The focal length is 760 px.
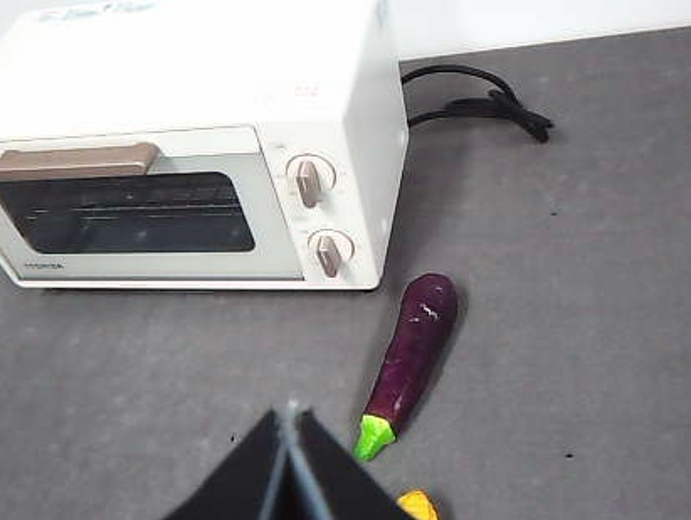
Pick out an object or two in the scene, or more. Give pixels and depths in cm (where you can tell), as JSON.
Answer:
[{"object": "eggplant", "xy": [409, 360], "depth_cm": 56.8}, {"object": "oven", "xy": [180, 132], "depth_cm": 54.3}, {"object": "corn", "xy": [419, 514]}]

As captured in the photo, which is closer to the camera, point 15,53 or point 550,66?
point 15,53

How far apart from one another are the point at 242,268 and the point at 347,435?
0.170 m

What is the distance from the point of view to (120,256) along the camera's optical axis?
26.01 inches

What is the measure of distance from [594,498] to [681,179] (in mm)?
327

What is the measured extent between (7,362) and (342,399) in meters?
0.323

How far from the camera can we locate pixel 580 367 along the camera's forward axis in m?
0.579

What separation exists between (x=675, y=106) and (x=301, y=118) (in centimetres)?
43.3

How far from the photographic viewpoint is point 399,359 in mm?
569

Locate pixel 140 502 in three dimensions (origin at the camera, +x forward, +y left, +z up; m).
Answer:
(0.558, 0.154, -0.183)

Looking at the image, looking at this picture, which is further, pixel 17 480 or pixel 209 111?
pixel 17 480

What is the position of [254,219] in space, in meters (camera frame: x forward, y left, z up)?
(0.597, 0.072, 0.032)

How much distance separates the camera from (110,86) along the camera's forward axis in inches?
23.42

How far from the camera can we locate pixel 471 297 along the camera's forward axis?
0.645 m

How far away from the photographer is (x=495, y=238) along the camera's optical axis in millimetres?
688

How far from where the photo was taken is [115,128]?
552 mm

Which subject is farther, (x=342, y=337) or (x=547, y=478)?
(x=342, y=337)

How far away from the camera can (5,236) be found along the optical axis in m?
0.666
